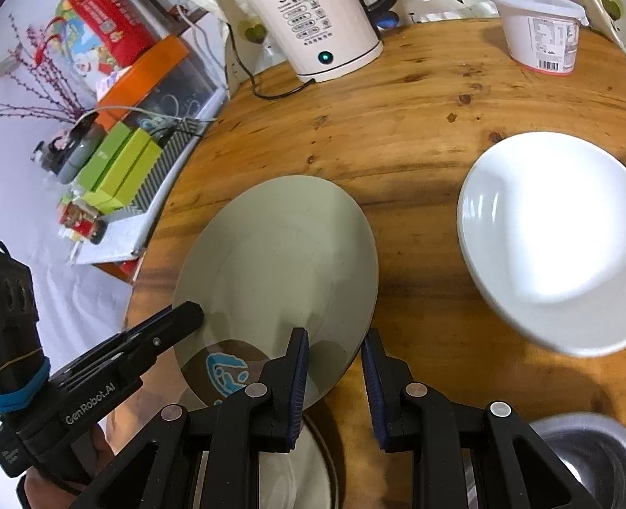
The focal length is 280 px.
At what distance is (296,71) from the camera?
0.362 metres

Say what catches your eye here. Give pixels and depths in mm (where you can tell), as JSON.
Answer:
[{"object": "steel bowl", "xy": [604, 455]}, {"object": "glossy white plate", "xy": [563, 242], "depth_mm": 101}]

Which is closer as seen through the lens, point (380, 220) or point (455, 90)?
point (380, 220)

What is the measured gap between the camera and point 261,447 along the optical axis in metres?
0.063

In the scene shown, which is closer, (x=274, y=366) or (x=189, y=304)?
(x=274, y=366)

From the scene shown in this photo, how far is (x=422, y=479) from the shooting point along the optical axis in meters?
0.041

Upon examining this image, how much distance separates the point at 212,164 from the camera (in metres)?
0.378

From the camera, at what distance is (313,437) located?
5.14 inches

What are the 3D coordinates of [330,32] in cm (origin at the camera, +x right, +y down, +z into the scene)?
(1.7, -28.8, 27.8)

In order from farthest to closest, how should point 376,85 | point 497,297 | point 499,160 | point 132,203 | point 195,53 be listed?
point 195,53
point 132,203
point 376,85
point 499,160
point 497,297

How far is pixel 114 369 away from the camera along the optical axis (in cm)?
9.6

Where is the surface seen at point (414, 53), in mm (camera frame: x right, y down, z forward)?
(132, -275, 288)

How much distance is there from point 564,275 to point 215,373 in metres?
0.205

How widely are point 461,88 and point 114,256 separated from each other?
0.633 m

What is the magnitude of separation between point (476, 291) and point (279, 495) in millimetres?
180

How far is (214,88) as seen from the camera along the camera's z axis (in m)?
0.614

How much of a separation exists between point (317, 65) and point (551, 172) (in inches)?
13.29

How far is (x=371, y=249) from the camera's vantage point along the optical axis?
12.4cm
